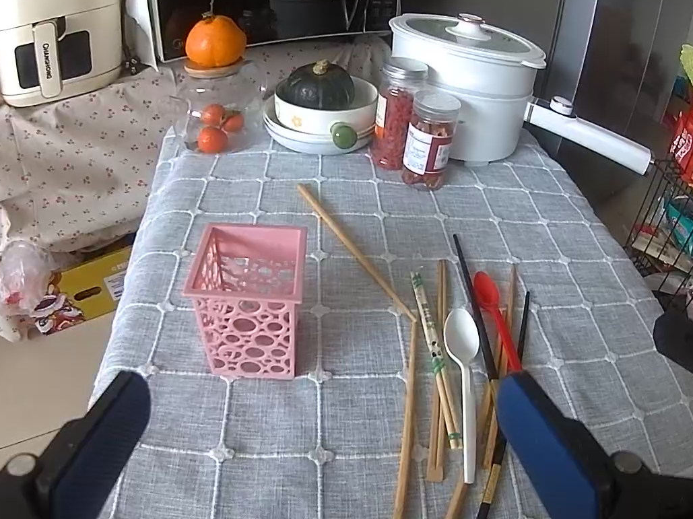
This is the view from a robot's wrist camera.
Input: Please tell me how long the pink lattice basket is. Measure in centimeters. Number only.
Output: 11.7
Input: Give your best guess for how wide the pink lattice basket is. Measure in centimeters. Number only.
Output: 7.2
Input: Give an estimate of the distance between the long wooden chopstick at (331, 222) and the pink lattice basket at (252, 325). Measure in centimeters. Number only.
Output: 20.1
